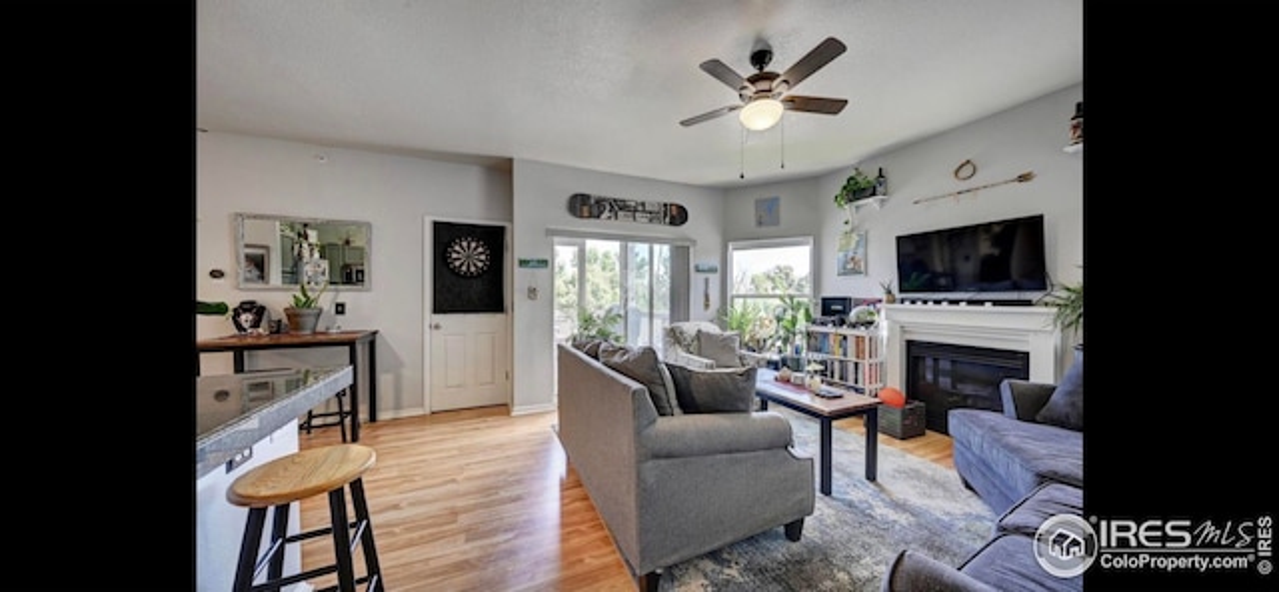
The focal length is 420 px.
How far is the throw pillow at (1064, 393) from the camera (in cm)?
216.8
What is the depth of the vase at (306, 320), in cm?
335.4
